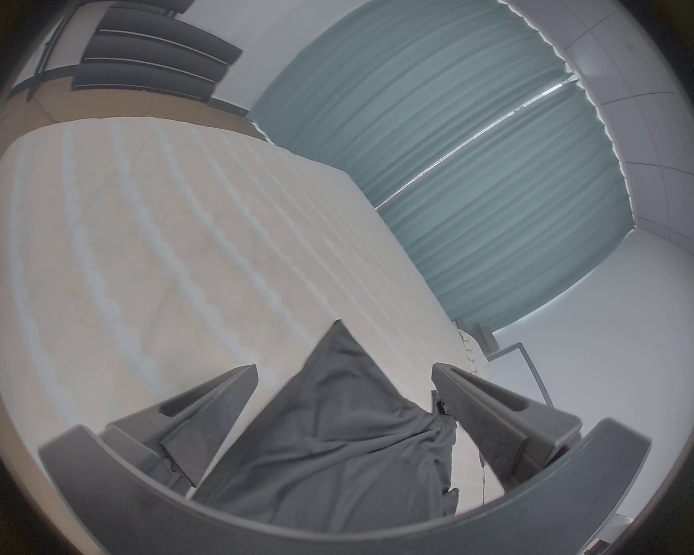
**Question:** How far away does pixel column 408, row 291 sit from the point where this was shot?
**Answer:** It's 30.1 inches away.

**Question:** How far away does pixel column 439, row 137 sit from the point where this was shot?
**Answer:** It's 45.4 inches away.

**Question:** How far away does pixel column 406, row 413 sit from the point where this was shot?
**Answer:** It's 12.0 inches away.

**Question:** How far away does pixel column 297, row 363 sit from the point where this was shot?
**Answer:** It's 8.5 inches away.

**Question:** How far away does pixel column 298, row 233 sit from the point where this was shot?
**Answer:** It's 14.2 inches away.

